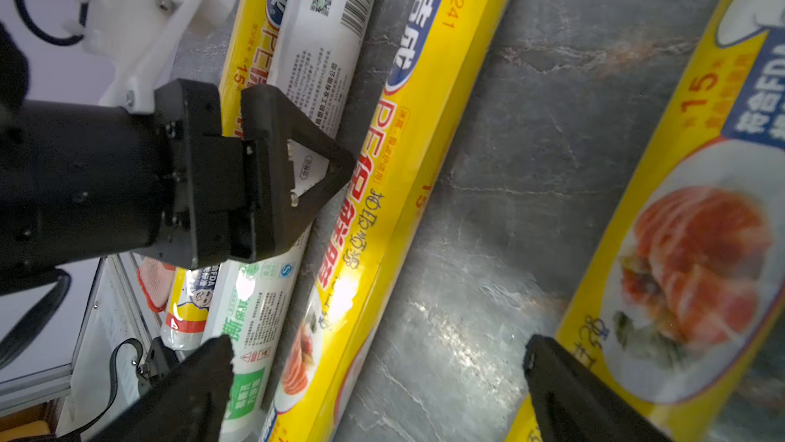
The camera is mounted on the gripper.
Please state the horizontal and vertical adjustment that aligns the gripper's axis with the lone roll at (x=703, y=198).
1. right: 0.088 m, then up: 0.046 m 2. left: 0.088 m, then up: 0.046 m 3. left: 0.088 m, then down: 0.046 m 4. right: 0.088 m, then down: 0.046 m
1.
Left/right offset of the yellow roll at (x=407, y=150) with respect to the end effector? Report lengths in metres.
Right: 0.013 m.
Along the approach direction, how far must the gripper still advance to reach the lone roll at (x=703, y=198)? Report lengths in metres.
0.012 m.
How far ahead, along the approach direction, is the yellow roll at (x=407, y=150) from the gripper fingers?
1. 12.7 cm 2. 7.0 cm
2.
